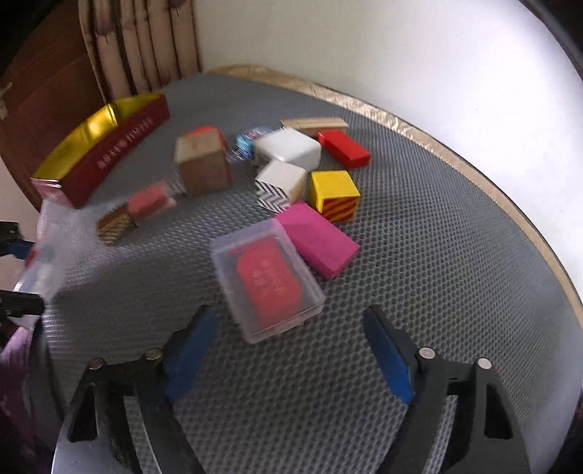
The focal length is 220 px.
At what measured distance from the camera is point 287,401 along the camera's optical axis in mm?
120

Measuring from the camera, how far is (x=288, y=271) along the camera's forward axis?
0.458ft

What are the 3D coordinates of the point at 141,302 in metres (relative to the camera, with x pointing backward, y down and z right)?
(-0.148, 0.043, -0.119)

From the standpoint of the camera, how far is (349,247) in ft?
0.511

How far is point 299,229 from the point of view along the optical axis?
16.0cm

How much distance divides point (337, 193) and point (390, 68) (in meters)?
0.353

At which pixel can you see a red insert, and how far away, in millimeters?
(267,279), 139 millimeters

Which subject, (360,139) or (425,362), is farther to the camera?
(360,139)

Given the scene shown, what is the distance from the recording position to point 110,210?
0.197 m

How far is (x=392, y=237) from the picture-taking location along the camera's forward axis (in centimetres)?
18.8

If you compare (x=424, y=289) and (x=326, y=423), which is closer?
(x=326, y=423)

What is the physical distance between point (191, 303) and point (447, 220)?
262 millimetres

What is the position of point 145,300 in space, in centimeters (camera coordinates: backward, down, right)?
(-14.9, 4.2, -11.5)

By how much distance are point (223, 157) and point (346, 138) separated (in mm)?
152

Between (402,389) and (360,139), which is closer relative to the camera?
(402,389)

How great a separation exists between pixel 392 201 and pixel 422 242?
53 millimetres

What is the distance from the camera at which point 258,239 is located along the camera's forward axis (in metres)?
0.150

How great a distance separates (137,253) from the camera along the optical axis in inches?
6.68
